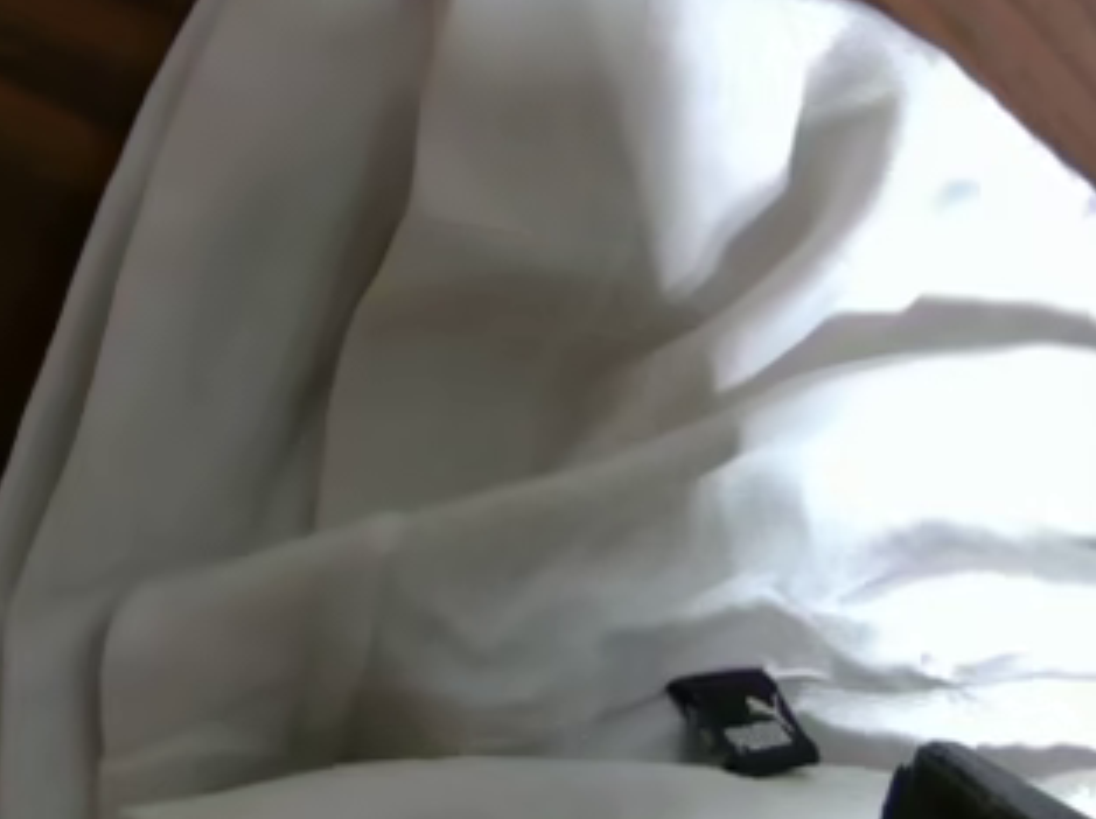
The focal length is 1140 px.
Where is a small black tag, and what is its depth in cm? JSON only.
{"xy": [733, 719], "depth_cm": 13.3}
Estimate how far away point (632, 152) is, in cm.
11.9
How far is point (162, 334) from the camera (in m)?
0.100
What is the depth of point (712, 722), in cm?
13.2
